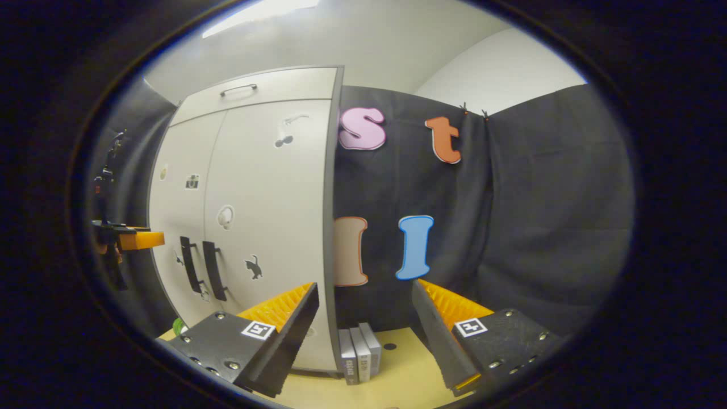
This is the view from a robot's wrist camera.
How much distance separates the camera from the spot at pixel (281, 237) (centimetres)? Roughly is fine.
approx. 30 centimetres
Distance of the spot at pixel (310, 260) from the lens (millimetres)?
approx. 303 millimetres
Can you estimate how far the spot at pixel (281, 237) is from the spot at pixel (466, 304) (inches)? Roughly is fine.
approx. 12 inches
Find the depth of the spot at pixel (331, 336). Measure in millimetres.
approx. 308 millimetres
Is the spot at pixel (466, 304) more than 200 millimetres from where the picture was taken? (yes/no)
no
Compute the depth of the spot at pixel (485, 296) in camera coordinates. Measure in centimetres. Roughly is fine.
approx. 66 centimetres
